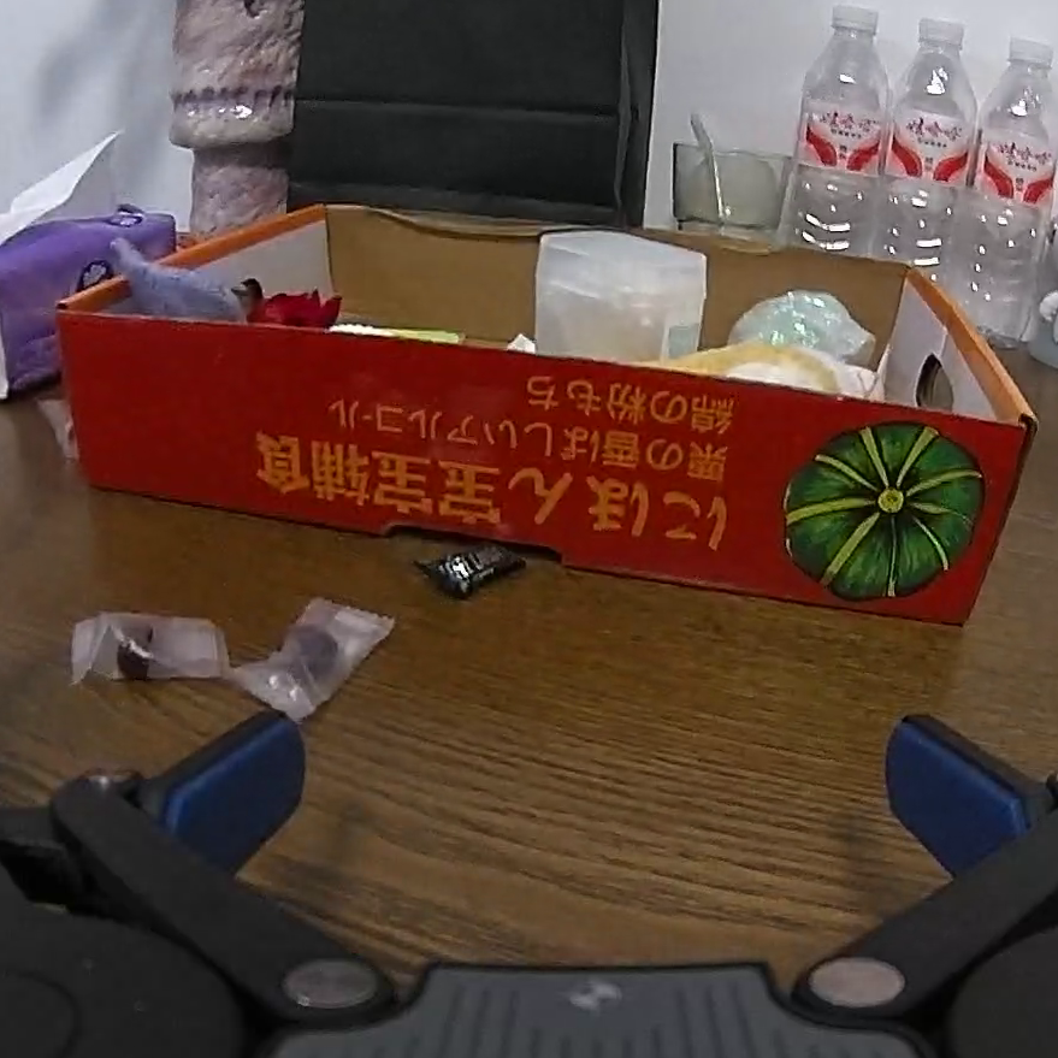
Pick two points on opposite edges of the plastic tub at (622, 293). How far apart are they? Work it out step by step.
Physical span ~ 6.6 cm
Opposite edges: (534, 288), (703, 307)
Span in pixels = sqrt((703 - 534)**2 + (307 - 288)**2) = 170 px
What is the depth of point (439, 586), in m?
0.268
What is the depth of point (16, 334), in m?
0.367
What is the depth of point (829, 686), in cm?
24.0
